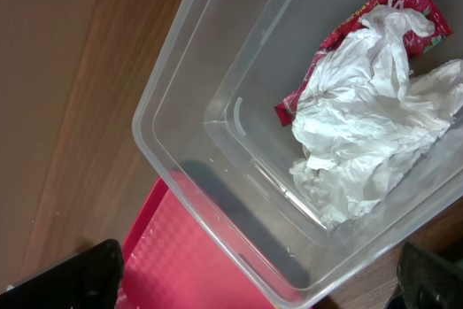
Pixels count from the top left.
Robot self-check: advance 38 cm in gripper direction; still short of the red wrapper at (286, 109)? No
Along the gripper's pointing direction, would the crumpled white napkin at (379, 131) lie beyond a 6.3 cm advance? Yes
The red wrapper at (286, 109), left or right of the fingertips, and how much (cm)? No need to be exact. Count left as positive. -2
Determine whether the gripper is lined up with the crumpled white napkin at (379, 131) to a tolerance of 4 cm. No
